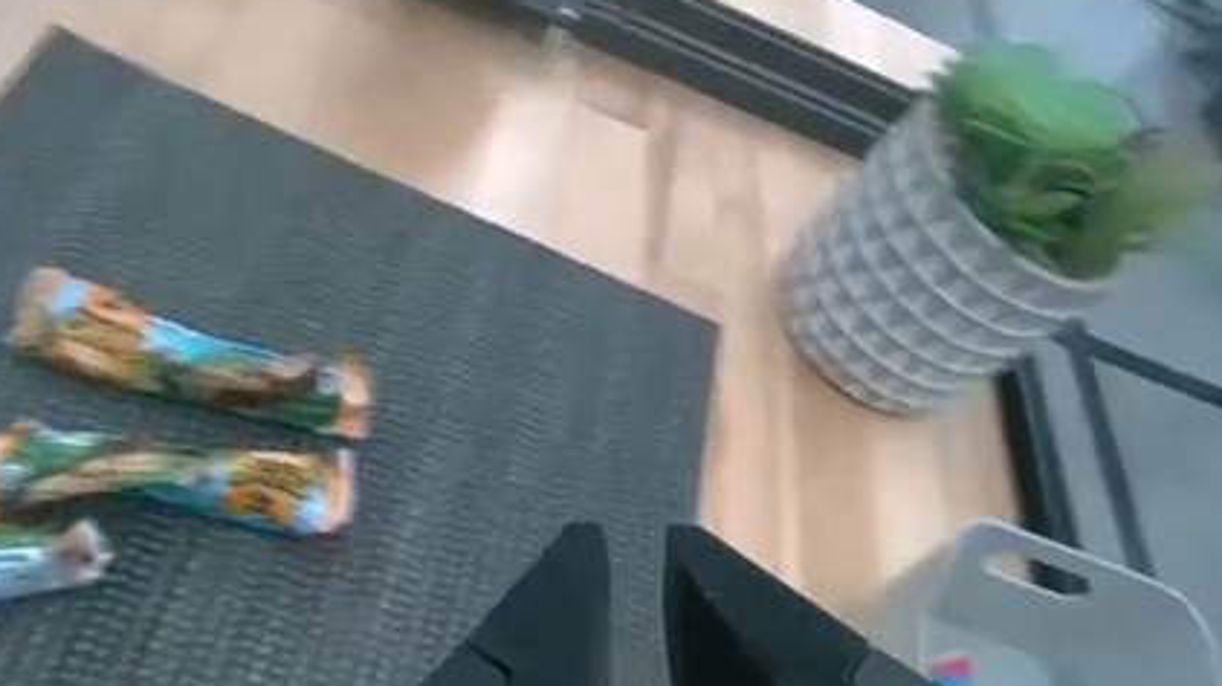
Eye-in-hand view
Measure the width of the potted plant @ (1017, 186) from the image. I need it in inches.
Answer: Best guess: 4.8 in.
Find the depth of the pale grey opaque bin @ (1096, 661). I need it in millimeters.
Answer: Around 442 mm.
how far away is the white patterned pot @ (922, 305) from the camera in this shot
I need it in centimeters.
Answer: It's 45.4 cm away.
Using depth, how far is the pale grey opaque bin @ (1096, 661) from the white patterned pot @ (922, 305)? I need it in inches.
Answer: Around 7.4 in, point to point.
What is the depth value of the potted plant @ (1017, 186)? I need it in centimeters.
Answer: I'd estimate 41.9 cm.
